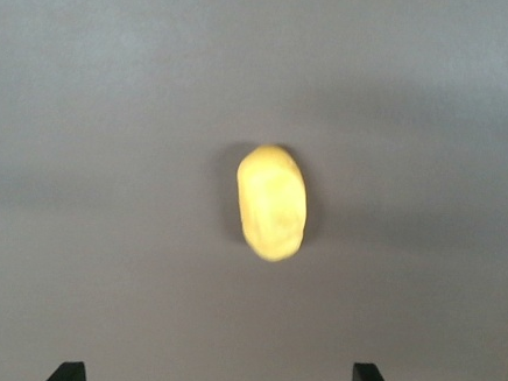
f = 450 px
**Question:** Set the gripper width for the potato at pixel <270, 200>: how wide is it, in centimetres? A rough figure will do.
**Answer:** 5

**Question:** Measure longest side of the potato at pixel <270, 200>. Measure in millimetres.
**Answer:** 93

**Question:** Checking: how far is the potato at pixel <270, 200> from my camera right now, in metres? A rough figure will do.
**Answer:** 0.34

